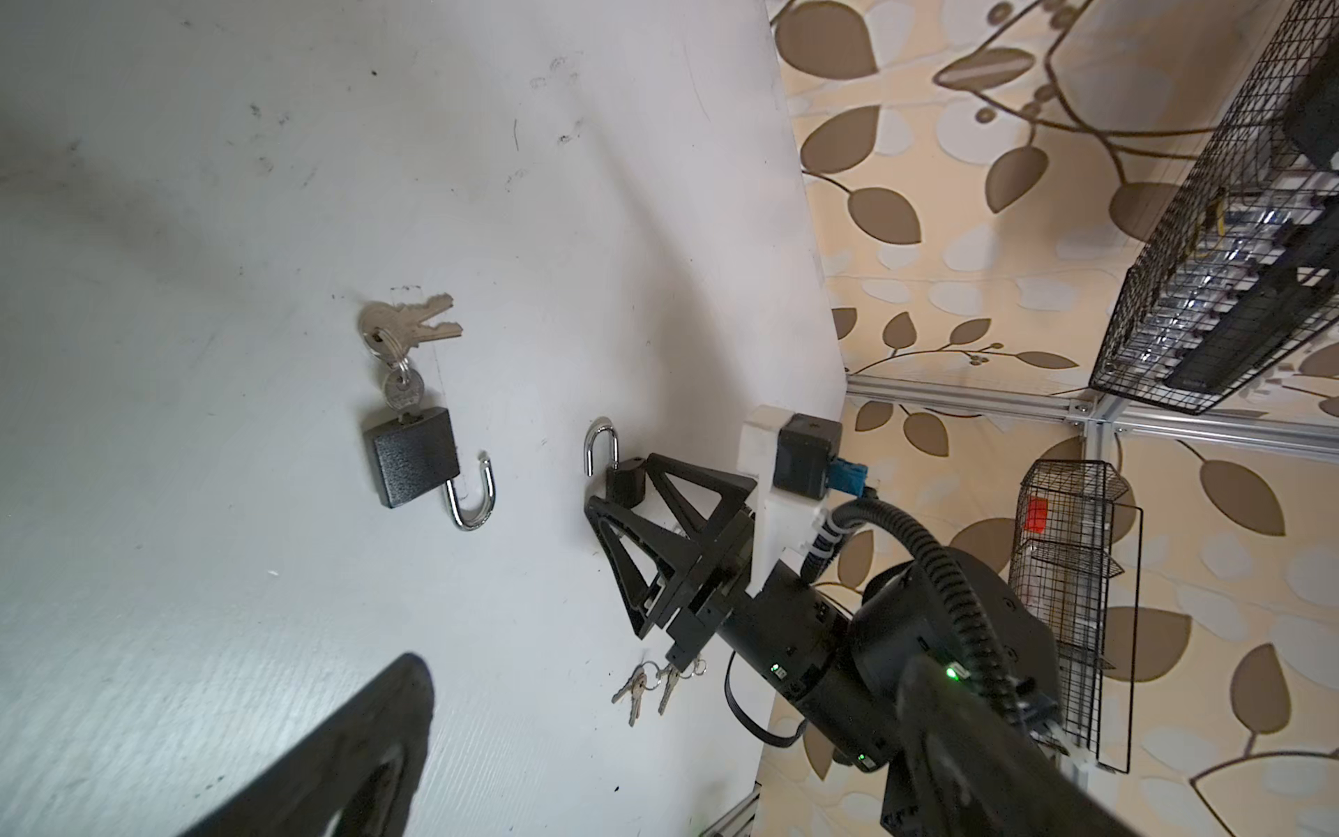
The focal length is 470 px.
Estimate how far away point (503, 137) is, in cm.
20.9
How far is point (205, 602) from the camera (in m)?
0.144
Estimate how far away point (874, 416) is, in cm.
97.7
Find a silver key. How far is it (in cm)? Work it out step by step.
Location: (392, 326)
Opposite edges: (364, 342), (452, 303)
Apparent size = √((452 - 364)² + (342 - 303)²) = 96 px
Physical size ≈ 3.8 cm
Distance from the camera = focal length · physical size / apparent size = 470 · 3.8 / 96 = 18.6 cm
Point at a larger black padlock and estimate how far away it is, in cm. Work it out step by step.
Location: (411, 446)
Opposite edges: (403, 415), (425, 492)
Apparent size = √((425 - 403)² + (492 - 415)²) = 80 px
Physical size ≈ 3.0 cm
Distance from the camera = focal length · physical size / apparent size = 470 · 3.0 / 80 = 17.6 cm
